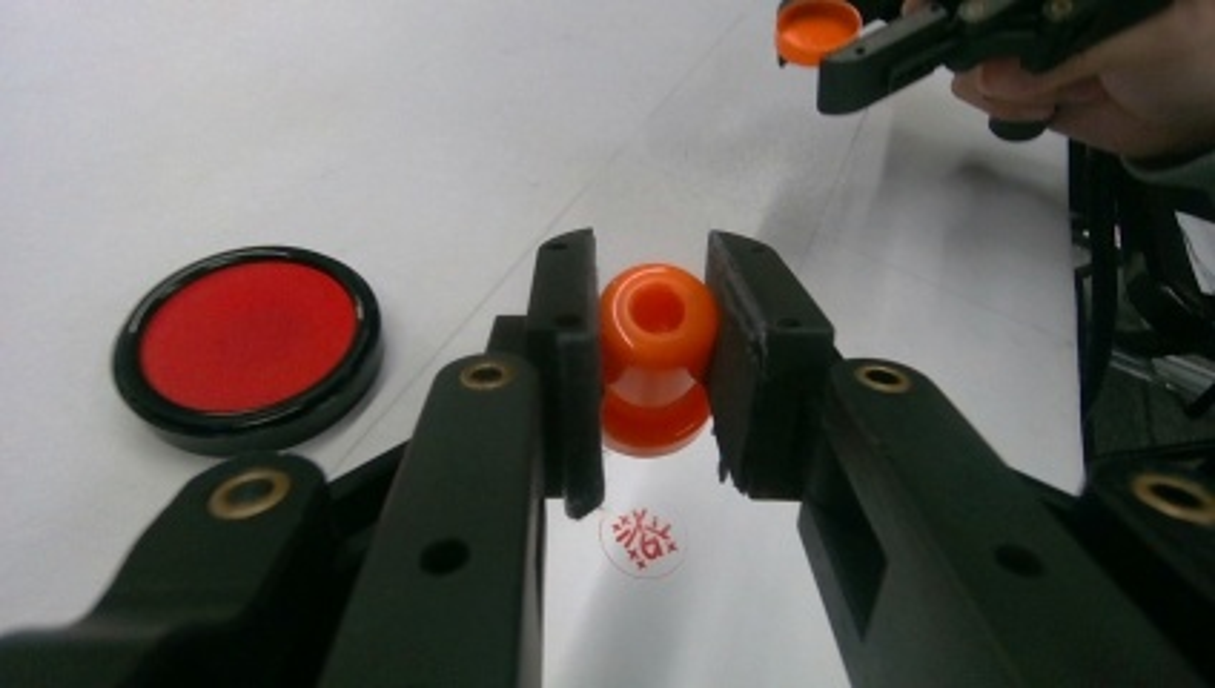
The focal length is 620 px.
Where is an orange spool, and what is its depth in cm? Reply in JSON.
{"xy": [654, 305], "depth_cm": 9.7}
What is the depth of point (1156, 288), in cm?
70.0
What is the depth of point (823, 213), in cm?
27.0
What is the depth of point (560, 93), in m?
0.301
